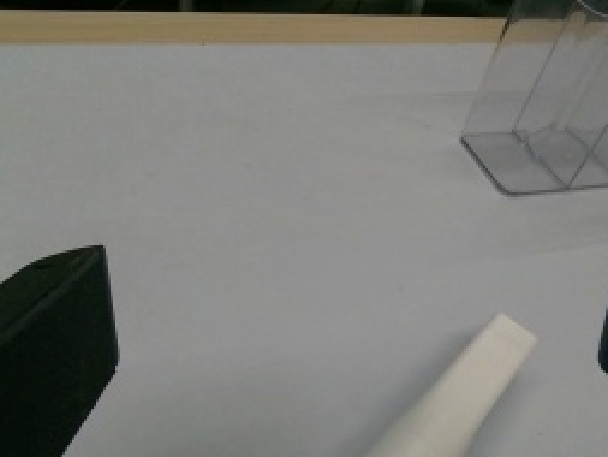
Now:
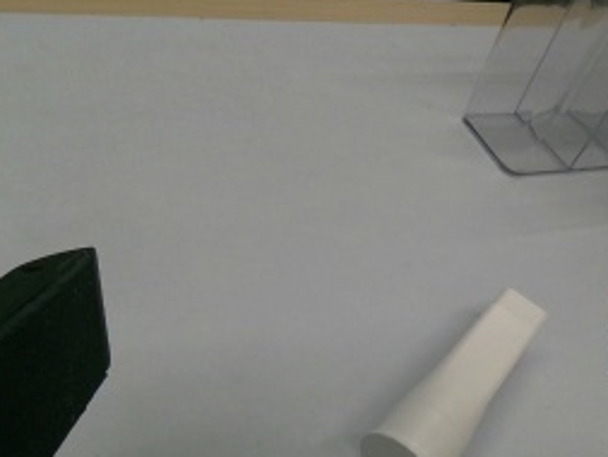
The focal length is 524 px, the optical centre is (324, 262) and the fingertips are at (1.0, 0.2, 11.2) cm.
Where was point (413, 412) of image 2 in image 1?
[398, 442]
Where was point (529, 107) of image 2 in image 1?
[527, 125]
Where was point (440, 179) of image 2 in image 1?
[436, 201]
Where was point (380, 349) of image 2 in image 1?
[371, 374]
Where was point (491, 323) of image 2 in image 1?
[480, 349]
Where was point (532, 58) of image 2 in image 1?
[529, 76]
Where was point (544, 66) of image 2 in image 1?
[541, 83]
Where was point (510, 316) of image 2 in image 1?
[500, 342]
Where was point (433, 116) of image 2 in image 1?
[430, 137]
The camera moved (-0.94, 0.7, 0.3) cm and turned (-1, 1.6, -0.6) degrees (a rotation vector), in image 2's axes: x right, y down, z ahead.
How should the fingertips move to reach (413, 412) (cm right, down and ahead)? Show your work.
Same point in image 1: (398, 442)
Lens distortion: small
With the camera's turn undone = (398, 442) rotated by (1, -1.6, 0.6) degrees = (381, 432)
Disparity in x = 381 - 413 = -32 px
Pixels from centre = 381 - 324 = 57 px
Depth = (focal length · move right - pixels from centre · move ahead) / disparity = (524 · (-0.94) - 57 · 0.3) / (-32) = (-492.56 - 17.1) / (-32) = -509.66 / (-32) = 15.9 cm
Right of the camera = (x - centre x) · depth / focal length = (413 - 324) · 15.9 / 524 = 2.7 cm
Down from the camera = (y - centre y) · depth / focal length = (412 - 262) · 15.9 / 524 = 4.6 cm
From the fingertips = (right, down, depth) - fingertips = (2.7, 4.6, 15.9) - (1.0, 0.2, 11.2) = (1.7, 4.4, 4.7) cm
If I closed now, would that point be between the fingertips? no
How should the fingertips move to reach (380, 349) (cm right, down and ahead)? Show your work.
Same point in image 1: (371, 374)
Lens distortion: small
With the camera's turn undone = (371, 374) rotated by (1, -1.6, 0.6) degrees = (355, 365)
Disparity in x = 355 - 380 = -25 px
Pixels from centre = 355 - 324 = 31 px
Depth = (focal length · move right - pixels from centre · move ahead) / disparity = (524 · (-0.94) - 31 · 0.3) / (-25) = (-492.56 - 9.3) / (-25) = -501.86 / (-25) = 20.1 cm
Right of the camera = (x - centre x) · depth / focal length = (380 - 324) · 20.1 / 524 = 2.1 cm
Down from the camera = (y - centre y) · depth / focal length = (349 - 262) · 20.1 / 524 = 3.3 cm
From the fingertips = (right, down, depth) - fingertips = (2.1, 3.3, 20.1) - (1.0, 0.2, 11.2) = (1.1, 3.1, 8.9) cm
If I closed now, would that point be between the fingertips? no
